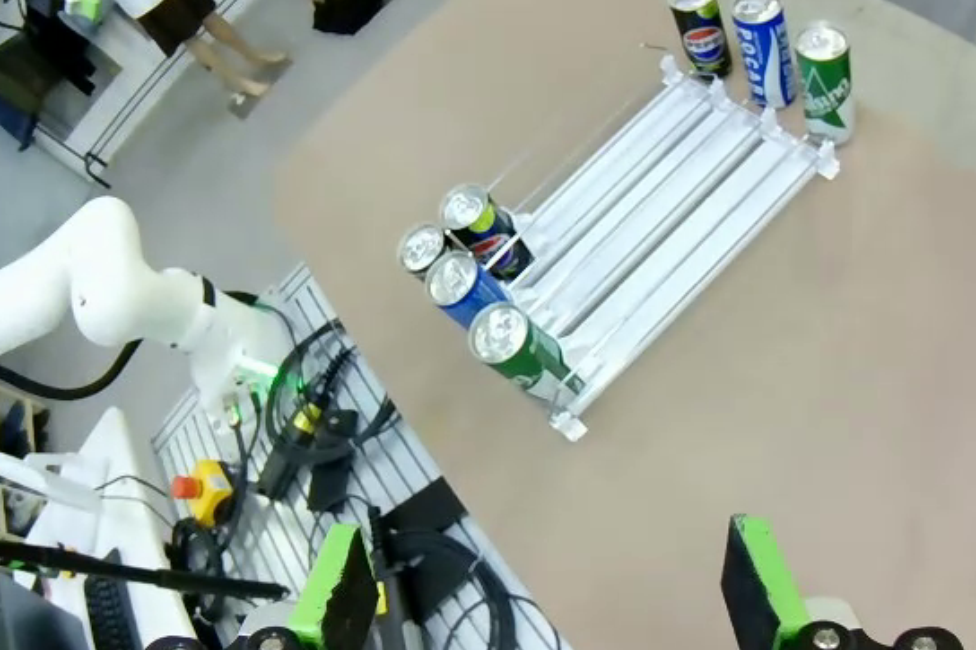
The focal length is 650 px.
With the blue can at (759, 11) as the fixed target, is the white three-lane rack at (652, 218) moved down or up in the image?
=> up
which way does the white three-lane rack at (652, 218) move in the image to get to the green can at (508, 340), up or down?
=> down
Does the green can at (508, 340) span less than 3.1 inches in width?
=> yes
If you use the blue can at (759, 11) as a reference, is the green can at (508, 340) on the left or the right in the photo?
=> left
